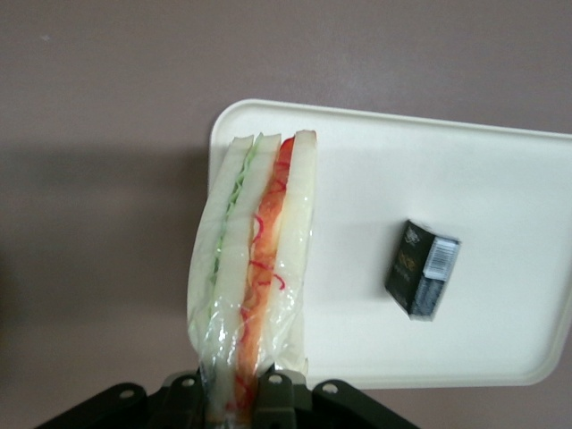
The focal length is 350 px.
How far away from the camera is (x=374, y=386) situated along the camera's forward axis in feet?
1.176

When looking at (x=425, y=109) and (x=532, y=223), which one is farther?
(x=532, y=223)

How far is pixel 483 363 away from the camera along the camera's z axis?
1.211 feet

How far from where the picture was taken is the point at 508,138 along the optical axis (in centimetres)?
31.4

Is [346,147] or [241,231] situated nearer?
[241,231]

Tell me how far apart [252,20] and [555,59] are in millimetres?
265

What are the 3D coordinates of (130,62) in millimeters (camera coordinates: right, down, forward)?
(-121, -120, 262)

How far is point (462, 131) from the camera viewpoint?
30.7 centimetres

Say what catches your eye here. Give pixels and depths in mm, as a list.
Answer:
- brown table (97, 106): 267 mm
- tray (500, 178): 322 mm

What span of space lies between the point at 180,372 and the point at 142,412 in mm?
248

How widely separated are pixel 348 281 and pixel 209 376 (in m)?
0.224

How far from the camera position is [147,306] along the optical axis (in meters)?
0.309

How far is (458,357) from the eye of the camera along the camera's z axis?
363 mm

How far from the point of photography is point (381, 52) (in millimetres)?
284

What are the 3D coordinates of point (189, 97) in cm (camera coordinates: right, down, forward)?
(-7.8, -9.6, 27.3)

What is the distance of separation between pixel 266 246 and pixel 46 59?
24.4 cm

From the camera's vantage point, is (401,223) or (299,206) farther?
(401,223)

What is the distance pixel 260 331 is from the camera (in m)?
0.121
